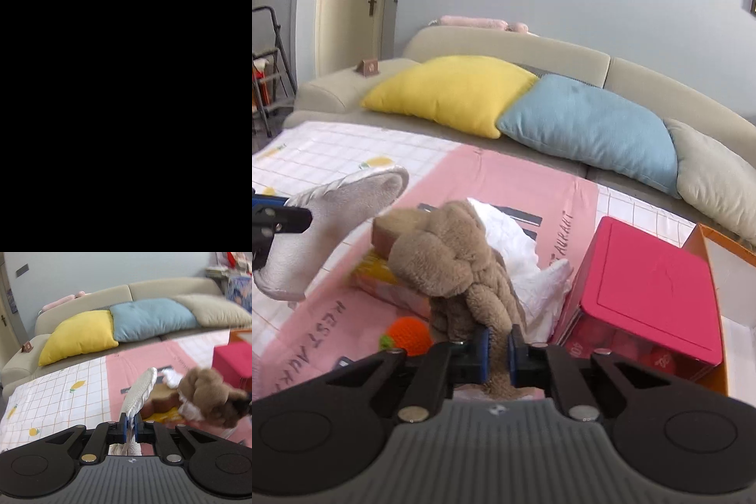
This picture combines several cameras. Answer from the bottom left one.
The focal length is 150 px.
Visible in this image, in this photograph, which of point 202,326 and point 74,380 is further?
point 202,326

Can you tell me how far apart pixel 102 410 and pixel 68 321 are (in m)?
0.684

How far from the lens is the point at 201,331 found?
24.60 inches

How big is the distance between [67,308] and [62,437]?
53.45 inches

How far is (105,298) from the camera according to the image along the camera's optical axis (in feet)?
3.709

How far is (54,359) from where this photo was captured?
65.7 cm

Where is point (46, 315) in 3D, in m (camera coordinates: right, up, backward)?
(-0.770, 0.597, -1.144)

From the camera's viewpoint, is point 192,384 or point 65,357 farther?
point 65,357

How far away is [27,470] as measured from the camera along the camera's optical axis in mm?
42

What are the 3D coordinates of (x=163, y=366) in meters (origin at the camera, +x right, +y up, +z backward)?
(0.121, 0.038, -0.453)

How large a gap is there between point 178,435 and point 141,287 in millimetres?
1329

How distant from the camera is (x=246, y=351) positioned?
0.235 meters

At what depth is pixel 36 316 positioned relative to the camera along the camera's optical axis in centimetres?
126.5

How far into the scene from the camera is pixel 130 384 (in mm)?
420

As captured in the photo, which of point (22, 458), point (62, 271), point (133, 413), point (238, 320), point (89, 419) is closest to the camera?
point (22, 458)

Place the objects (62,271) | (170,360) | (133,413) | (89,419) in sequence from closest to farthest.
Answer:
(133,413) → (89,419) → (170,360) → (62,271)

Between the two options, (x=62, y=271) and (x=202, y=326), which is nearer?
(x=202, y=326)

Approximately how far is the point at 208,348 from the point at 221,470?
0.537 m

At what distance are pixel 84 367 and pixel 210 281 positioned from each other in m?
1.512

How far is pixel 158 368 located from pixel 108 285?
1.184 m

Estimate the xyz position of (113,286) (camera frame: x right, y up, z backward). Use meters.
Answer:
(-0.131, 0.900, -1.208)

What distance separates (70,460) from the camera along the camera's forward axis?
5.5 centimetres

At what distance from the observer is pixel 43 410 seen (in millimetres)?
417
